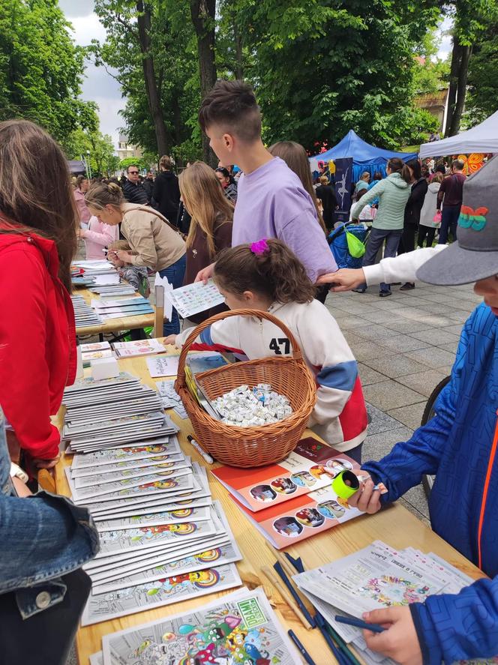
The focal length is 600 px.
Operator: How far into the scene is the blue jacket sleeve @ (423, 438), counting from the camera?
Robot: Approximately 45.9 inches
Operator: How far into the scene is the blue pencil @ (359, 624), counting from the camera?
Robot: Approximately 34.5 inches
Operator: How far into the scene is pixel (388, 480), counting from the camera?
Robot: Approximately 44.6 inches
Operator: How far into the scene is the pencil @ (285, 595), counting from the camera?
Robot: Approximately 37.7 inches
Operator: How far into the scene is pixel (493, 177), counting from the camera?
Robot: Approximately 33.9 inches
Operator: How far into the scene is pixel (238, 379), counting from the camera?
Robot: Approximately 58.4 inches
